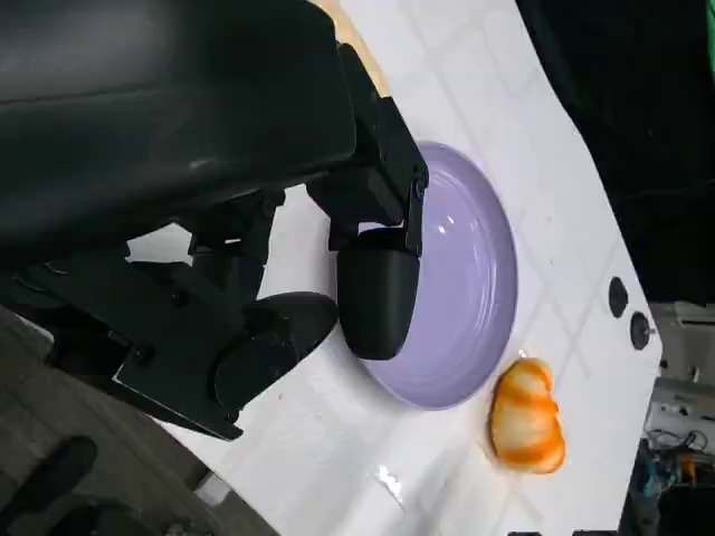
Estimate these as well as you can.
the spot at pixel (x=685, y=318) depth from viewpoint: 89.3 cm
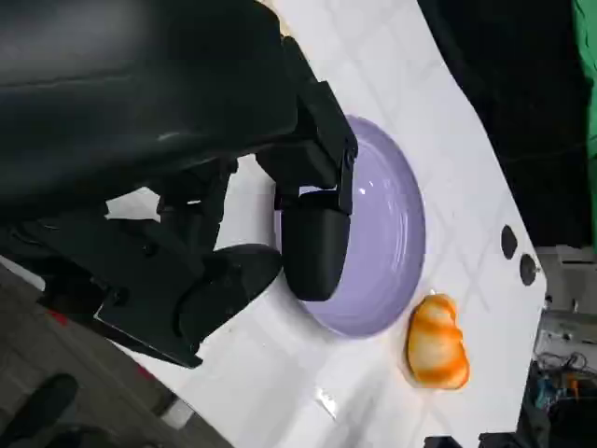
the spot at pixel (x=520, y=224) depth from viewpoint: 64.5 cm
